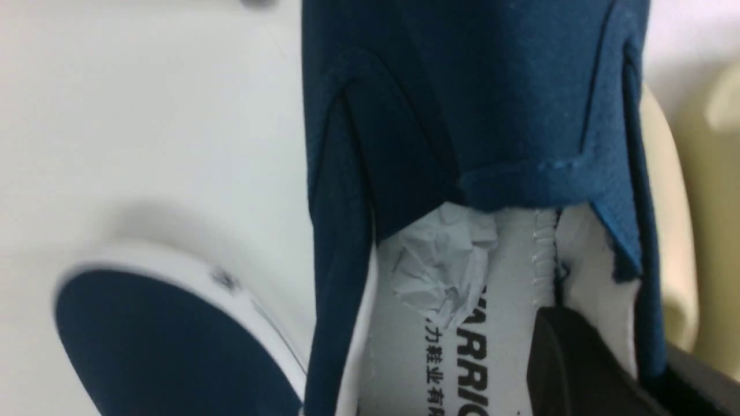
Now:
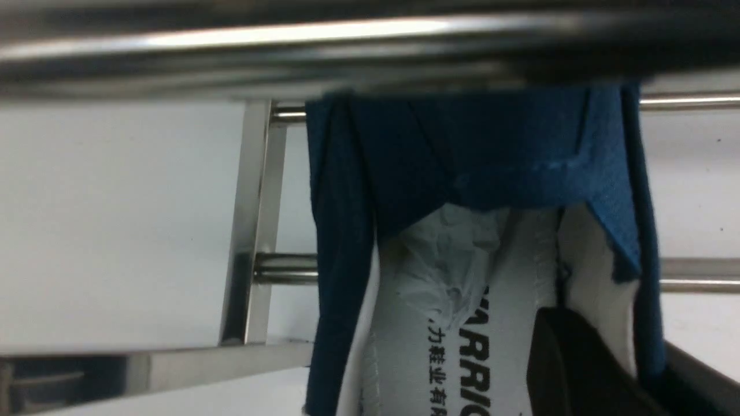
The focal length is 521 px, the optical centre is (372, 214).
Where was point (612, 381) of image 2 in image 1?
on the gripper
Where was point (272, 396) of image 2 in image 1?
[248, 61]
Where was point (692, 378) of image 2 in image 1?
on the gripper
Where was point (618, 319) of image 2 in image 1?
on the gripper
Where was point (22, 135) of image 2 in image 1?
out of view
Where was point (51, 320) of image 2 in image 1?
[59, 32]
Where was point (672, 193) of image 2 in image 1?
out of view
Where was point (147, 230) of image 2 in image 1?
out of view
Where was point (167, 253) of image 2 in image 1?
out of view
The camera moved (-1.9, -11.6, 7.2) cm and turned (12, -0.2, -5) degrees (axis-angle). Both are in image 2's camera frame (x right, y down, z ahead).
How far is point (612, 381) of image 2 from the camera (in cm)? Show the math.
In image 1: it moves with the camera, so can't triangulate
Depth by eye ~ 8.8 cm
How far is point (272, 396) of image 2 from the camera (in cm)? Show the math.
In image 1: (248, 61)
Lens distortion: small
Without the rotation = (248, 61) rotated by (-12, 0.2, 5) degrees = (263, 165)
Parallax in y = 165 - 396 = -231 px
Pixels from centre = 165 - 214 = -49 px
Depth = (focal length * move down - pixels from centre * move ahead) / parallax = (521 * (-11.6) - (-49) * 7.2) / (-231) = (-6043.6 - (-352.8)) / (-231) = -5690.8 / (-231) = 24.6 cm
